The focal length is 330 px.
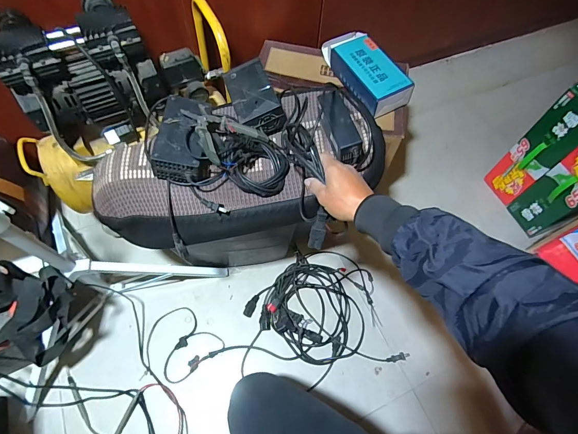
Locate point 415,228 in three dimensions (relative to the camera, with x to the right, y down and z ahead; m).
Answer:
(0.155, 0.015, 0.402)

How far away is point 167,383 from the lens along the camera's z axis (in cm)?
81.8

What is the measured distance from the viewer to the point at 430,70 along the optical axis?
1464 millimetres

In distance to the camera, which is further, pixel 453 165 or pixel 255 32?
pixel 453 165

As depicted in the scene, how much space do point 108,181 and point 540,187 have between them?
113.2 cm

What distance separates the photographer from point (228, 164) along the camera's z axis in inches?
24.76

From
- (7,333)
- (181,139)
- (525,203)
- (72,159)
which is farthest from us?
(525,203)

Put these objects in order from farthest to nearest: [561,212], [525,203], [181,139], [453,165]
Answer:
1. [453,165]
2. [525,203]
3. [561,212]
4. [181,139]

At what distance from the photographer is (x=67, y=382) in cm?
82.1

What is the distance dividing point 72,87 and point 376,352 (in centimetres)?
93.1

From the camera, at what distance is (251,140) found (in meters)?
0.659

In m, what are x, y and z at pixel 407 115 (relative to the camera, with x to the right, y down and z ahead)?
(0.462, -0.394, 1.280)

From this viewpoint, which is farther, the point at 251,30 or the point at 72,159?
the point at 251,30

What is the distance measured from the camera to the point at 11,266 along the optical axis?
0.776 meters

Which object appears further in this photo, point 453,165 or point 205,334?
point 453,165

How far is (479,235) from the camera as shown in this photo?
366mm

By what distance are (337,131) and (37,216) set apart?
2.617ft

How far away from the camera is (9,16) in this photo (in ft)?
2.155

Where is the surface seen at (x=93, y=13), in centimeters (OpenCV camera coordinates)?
(-38.7, -40.3, 67.4)

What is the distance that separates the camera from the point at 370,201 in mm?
464

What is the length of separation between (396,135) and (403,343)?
552 mm

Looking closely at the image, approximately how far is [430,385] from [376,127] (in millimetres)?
661

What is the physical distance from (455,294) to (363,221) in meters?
0.151
